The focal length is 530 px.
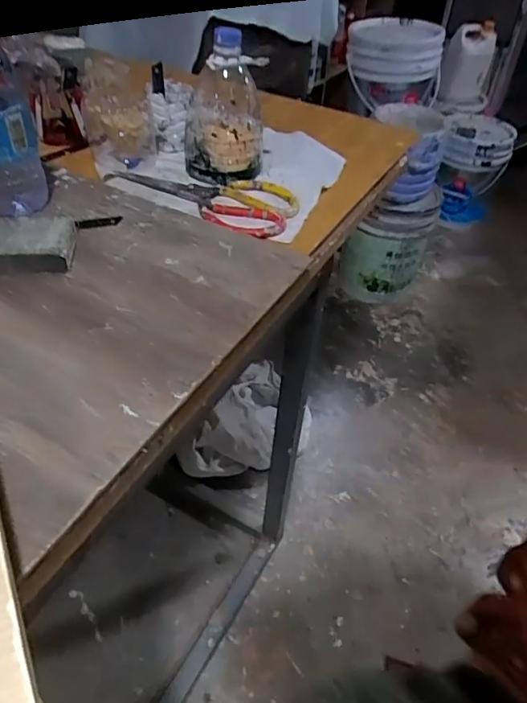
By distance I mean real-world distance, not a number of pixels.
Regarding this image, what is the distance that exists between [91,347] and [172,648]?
852 mm

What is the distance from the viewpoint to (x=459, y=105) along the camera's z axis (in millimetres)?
2054

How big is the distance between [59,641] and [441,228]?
186.9cm

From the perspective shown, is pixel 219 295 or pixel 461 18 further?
pixel 461 18

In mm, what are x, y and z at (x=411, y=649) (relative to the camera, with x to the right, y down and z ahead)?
(296, 595, 1063)

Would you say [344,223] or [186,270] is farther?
[344,223]

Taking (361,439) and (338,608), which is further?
(361,439)

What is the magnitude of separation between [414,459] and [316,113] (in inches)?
36.20

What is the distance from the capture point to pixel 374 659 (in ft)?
3.464

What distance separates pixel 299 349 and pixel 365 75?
3.801 ft

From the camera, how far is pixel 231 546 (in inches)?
47.60

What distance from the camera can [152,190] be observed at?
640 millimetres

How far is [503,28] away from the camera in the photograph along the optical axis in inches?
84.98

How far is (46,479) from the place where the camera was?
35.5 cm

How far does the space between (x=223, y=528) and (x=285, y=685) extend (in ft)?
1.133

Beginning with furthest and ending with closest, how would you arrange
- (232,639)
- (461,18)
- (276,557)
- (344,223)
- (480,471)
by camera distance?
(461,18) → (480,471) → (276,557) → (232,639) → (344,223)

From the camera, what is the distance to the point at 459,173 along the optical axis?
201.3 cm

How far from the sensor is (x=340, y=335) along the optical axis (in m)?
1.714

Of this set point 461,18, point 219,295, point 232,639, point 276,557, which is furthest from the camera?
point 461,18

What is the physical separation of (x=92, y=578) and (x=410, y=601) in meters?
0.664

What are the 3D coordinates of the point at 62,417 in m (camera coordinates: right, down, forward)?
(-0.149, 0.049, 0.393)

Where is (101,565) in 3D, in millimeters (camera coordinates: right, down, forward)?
(-343, 453, 1128)

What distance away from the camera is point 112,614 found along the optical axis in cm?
107.9
